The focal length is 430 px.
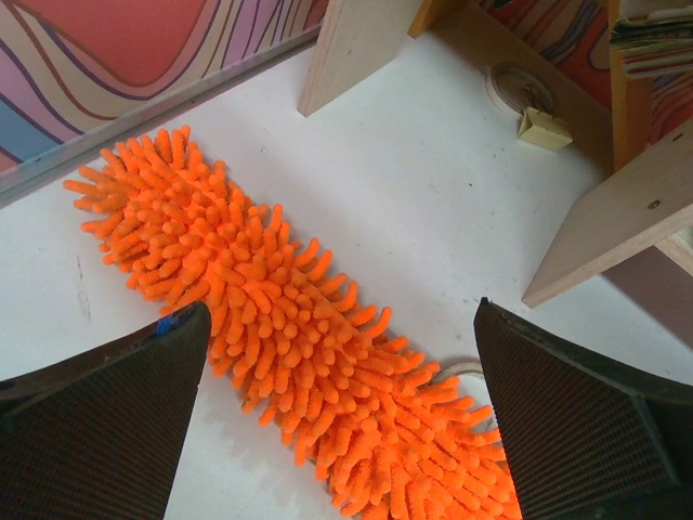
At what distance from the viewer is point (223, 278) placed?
24.4 centimetres

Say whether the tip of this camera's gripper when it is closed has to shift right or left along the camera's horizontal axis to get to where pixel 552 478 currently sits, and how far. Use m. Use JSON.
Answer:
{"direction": "right", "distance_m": 0.047}

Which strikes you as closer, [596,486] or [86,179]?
[596,486]

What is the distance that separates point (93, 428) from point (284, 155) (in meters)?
0.289

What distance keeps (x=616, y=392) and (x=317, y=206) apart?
10.92 inches

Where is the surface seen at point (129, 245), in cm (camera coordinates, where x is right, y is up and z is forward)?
(-12.7, 0.8, 24.7)

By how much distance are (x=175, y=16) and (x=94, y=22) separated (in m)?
0.070

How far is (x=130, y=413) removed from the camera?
9.5 cm

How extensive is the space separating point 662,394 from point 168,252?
0.231 m

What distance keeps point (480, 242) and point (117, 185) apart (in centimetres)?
28.0

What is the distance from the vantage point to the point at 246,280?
0.831 ft

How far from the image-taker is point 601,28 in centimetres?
53.4

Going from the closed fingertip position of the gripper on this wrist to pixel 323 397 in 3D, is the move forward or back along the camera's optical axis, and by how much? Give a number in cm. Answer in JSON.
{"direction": "forward", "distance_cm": 8.0}

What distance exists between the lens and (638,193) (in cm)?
30.8

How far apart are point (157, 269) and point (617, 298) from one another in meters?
0.390

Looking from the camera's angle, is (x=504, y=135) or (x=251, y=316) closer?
(x=251, y=316)

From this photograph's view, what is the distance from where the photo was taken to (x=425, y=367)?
261 millimetres

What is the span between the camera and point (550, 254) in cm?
37.8

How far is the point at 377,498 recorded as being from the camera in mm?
215

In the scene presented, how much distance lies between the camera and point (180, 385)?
0.403ft

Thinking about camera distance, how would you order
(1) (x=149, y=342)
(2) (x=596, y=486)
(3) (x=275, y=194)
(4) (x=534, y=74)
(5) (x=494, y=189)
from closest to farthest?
(2) (x=596, y=486), (1) (x=149, y=342), (3) (x=275, y=194), (5) (x=494, y=189), (4) (x=534, y=74)

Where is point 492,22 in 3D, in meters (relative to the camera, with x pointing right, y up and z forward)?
(0.192, 0.313, 0.557)

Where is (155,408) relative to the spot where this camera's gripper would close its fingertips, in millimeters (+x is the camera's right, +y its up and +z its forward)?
(-47, -20, -43)

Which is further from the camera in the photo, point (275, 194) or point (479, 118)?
point (479, 118)

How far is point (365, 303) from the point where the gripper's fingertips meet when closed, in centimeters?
15.8

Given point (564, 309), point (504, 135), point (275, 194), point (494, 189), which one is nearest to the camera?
point (275, 194)

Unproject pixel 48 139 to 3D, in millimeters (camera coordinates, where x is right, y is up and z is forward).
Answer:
(-231, 93, 325)
